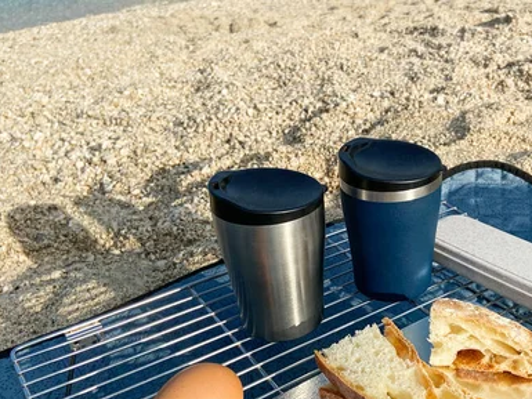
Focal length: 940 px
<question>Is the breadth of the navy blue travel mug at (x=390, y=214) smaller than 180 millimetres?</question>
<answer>Yep.</answer>
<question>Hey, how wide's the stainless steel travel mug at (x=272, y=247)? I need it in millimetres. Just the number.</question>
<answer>74</answer>
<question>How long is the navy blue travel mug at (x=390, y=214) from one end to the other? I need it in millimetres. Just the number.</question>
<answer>124</answer>
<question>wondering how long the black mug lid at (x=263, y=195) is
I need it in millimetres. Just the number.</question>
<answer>81</answer>
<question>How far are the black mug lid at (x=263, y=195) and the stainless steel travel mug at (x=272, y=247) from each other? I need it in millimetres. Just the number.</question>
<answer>38</answer>
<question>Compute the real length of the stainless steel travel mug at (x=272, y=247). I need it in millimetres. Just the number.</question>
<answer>126</answer>
